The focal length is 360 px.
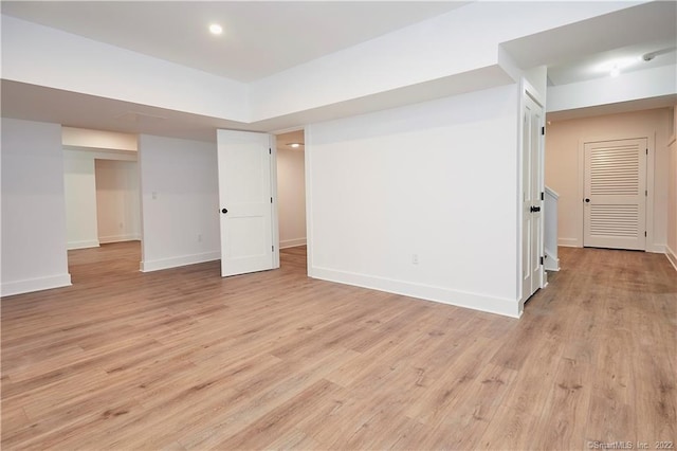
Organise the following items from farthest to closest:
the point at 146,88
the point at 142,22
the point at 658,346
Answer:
the point at 146,88 → the point at 142,22 → the point at 658,346

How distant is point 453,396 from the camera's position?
1936mm

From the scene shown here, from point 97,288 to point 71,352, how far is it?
2.18 metres

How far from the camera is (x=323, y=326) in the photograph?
9.88 ft

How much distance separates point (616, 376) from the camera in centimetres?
211

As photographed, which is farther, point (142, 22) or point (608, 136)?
point (608, 136)

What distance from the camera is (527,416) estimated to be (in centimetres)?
174

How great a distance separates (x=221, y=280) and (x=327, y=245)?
1.52 metres

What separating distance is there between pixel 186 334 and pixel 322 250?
87.8 inches

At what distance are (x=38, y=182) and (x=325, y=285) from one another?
3824 mm

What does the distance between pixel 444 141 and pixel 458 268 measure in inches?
50.2

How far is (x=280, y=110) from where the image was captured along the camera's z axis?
4.20 m

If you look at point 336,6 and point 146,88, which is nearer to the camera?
point 336,6

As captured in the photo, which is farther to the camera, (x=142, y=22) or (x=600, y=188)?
(x=600, y=188)

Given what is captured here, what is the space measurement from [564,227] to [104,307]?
782 centimetres

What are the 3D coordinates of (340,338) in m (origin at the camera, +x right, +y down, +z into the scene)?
(0.01, 0.87, 2.75)

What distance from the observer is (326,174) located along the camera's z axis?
15.3ft

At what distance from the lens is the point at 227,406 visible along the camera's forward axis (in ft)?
6.14

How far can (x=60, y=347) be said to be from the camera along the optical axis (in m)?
2.68

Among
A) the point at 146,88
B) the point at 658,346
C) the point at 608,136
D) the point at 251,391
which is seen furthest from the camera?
the point at 608,136

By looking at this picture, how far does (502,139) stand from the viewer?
3191 mm

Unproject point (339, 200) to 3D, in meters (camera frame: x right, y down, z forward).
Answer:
(0.01, -0.32, 4.56)

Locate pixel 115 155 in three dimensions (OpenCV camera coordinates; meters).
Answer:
(-5.23, -1.65, 8.35)
